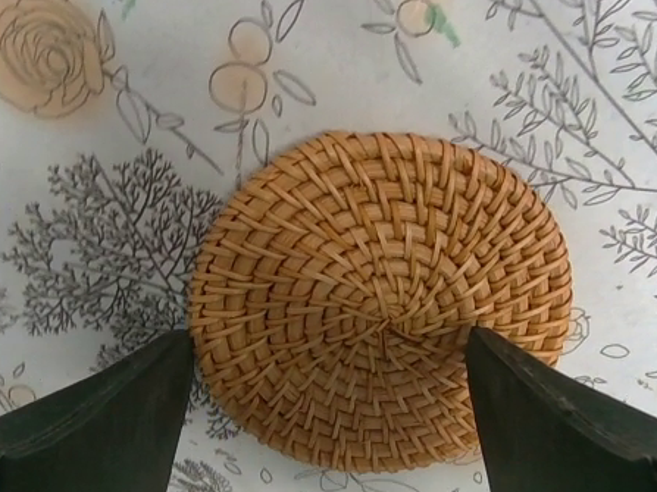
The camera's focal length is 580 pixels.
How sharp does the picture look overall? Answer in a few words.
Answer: Slightly soft
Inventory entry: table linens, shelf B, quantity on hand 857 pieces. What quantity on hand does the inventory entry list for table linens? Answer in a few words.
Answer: 857 pieces
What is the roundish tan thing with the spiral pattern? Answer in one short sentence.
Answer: It is a woven coaster or mat.
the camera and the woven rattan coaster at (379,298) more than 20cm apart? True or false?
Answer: False
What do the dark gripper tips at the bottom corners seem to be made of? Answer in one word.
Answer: Rubber
